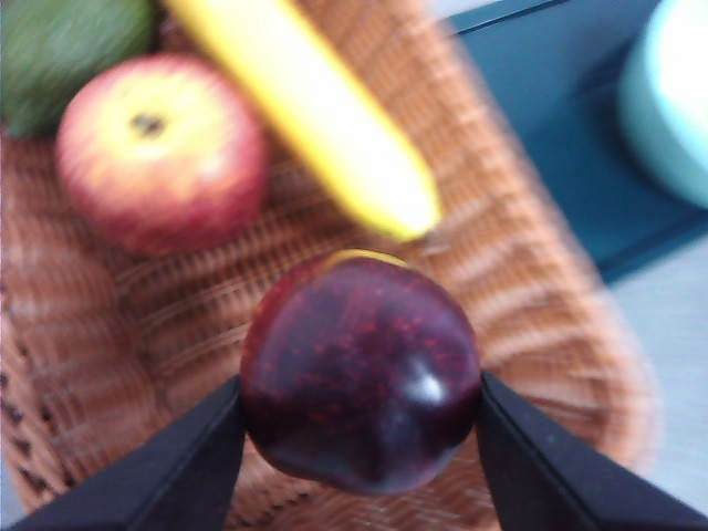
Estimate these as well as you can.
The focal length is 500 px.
Measured in 3D, the distance from the red-yellow apple located at [160, 149] to the basket located at [553, 333] is 6.0 inches.
Measured across, the red-yellow apple comes to 2.6 inches.
The plum located at [360, 371] and the green fruit located at [66, 45] are 6.7 inches apart.
Of the plum and the red-yellow apple, the more distant from the viewpoint is the red-yellow apple.
Looking through the camera, the green fruit is about 7.2 inches away.
